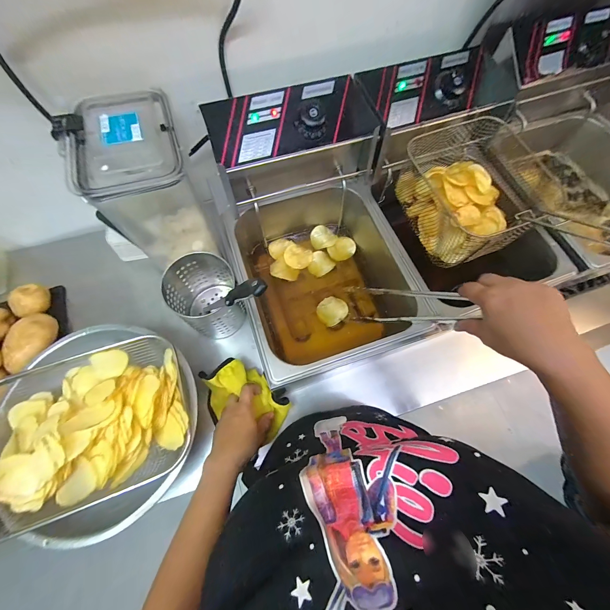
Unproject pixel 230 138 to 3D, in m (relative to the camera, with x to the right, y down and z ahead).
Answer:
(-0.114, -0.254, 0.420)

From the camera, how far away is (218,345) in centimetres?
54.7

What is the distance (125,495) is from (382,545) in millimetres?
455

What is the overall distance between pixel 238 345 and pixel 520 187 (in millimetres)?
605

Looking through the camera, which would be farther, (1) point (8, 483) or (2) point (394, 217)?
(2) point (394, 217)

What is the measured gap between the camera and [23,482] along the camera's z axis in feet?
1.215

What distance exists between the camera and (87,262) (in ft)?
2.686

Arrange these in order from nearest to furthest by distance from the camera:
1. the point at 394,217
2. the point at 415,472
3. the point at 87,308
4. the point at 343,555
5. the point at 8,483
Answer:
the point at 343,555 < the point at 415,472 < the point at 8,483 < the point at 394,217 < the point at 87,308

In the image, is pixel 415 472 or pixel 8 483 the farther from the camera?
pixel 8 483

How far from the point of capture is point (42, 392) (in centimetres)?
43.6

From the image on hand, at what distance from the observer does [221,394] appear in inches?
19.07

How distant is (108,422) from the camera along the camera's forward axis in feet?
1.269

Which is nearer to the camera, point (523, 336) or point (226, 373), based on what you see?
point (523, 336)

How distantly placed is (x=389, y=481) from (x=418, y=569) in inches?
2.15

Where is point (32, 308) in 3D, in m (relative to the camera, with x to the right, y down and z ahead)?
(-0.510, 0.006, 0.516)

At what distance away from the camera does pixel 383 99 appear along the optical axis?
44.2 cm

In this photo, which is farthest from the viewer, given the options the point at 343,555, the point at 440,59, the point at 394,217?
the point at 394,217

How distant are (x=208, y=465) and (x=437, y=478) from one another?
0.305m

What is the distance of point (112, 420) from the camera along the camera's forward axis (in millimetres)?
388

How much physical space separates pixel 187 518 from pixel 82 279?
758 millimetres

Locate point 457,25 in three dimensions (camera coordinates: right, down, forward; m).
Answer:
(0.279, -0.511, 0.503)

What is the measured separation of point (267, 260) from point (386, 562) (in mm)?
491

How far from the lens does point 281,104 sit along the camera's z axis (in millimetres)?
420
